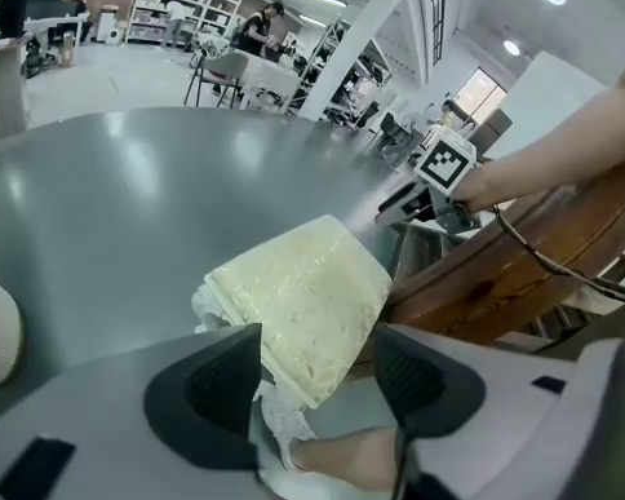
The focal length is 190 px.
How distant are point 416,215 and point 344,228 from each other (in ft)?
0.607

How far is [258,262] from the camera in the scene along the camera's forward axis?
0.961ft

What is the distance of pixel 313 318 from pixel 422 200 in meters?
0.252

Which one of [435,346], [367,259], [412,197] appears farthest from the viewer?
[367,259]

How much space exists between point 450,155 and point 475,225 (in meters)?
0.121

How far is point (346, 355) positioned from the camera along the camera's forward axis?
11.01 inches

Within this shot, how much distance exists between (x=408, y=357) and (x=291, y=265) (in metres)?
0.261

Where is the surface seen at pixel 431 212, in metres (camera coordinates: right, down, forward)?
(0.200, -0.061, 0.296)

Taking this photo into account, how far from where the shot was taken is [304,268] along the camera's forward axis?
325 millimetres

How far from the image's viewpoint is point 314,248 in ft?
1.193

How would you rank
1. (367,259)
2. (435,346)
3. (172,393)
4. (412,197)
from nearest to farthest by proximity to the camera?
(172,393), (435,346), (412,197), (367,259)

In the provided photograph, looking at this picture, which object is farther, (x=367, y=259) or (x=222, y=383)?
(x=367, y=259)

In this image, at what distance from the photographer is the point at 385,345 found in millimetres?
82

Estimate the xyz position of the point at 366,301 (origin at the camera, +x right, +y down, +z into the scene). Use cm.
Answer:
(9.8, 9.6, 35.3)

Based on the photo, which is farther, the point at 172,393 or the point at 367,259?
the point at 367,259

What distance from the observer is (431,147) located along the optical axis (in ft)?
0.758

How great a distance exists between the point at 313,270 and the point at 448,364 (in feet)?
0.934

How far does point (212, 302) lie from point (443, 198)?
0.396m

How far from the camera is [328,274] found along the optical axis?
0.343 m

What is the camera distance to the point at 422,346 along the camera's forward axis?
62 mm

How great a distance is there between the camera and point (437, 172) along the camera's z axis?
0.786ft

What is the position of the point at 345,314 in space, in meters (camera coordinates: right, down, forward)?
(0.053, 0.107, 0.316)
